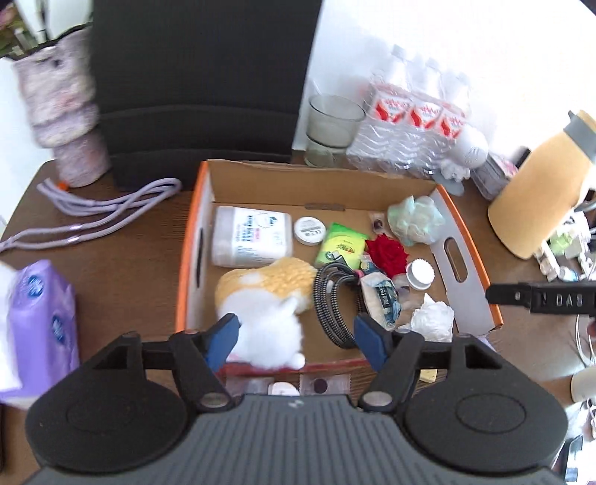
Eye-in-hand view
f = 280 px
Let me know the depth of the surface at [512, 228]. (Unit: cm) Say it as you would aloud. Forty centimetres.
How far away does the surface at [237, 268] sit from the point where this was shot in cm? Say it as you would aloud. Twenty-nine centimetres.
Guess how far the surface at [383, 256] is from the lens. (Unit: cm) Say it as you would aloud. Thirty-one centimetres.
